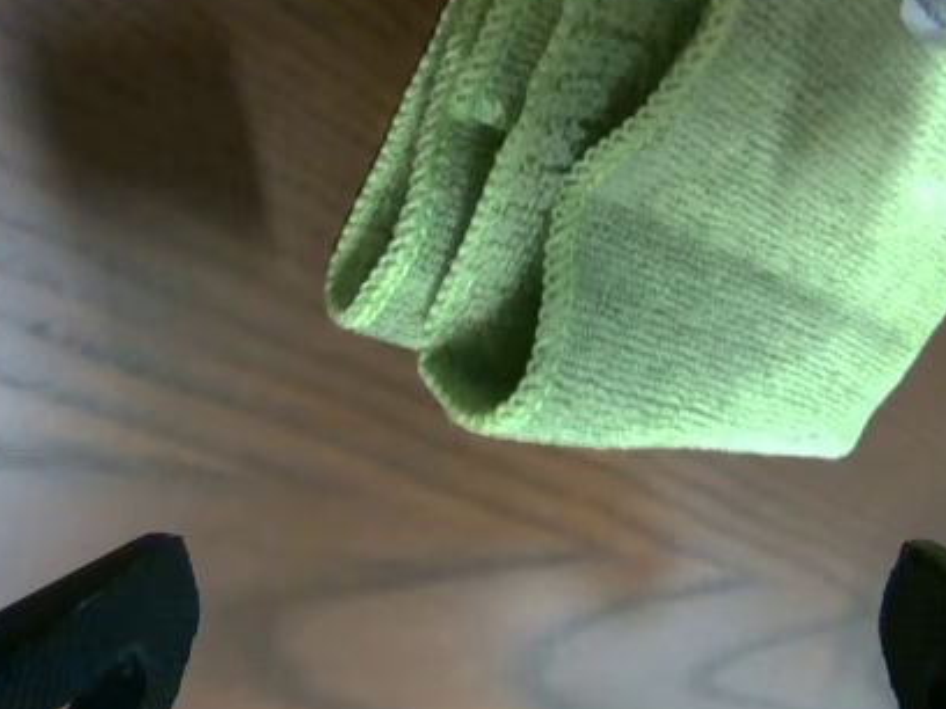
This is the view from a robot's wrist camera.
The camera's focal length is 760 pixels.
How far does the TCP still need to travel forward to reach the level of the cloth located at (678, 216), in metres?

around 0.049 m

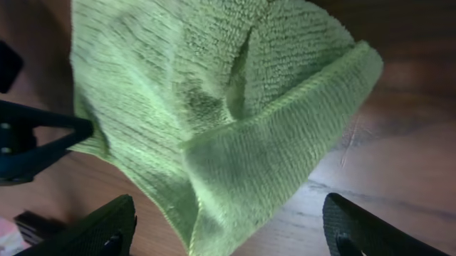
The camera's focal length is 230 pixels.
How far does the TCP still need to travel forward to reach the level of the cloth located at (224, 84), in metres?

around 0.042 m

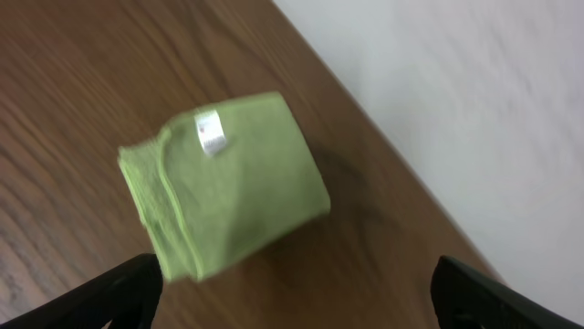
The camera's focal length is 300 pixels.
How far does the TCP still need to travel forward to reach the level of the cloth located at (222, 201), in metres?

around 0.124 m

